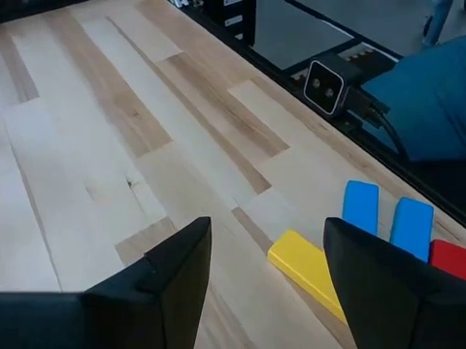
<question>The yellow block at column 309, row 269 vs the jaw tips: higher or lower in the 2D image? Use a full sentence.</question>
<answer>In the 2D image, the yellow block at column 309, row 269 appears lower than the jaw tips.</answer>
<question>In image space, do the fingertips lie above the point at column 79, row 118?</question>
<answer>No.</answer>
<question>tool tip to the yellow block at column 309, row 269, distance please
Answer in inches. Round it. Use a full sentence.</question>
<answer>From the fingertips, the distance to the yellow block at column 309, row 269 comes to 5 in.</answer>
